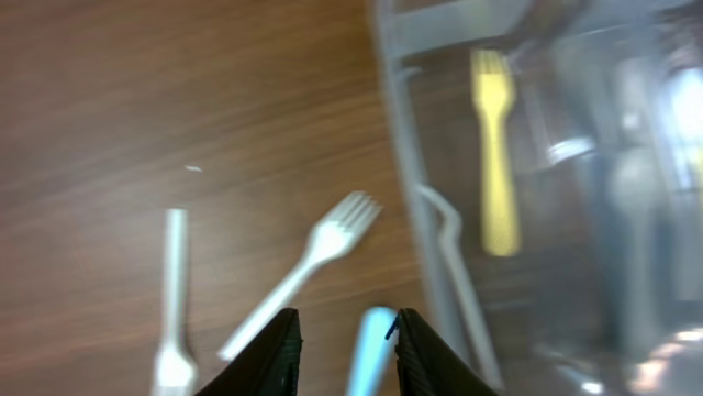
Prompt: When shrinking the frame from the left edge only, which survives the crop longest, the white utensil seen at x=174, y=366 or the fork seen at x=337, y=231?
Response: The fork.

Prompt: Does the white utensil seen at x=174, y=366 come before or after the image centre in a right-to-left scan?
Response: After.

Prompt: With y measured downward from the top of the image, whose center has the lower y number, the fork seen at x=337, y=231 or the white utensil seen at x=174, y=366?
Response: The fork.

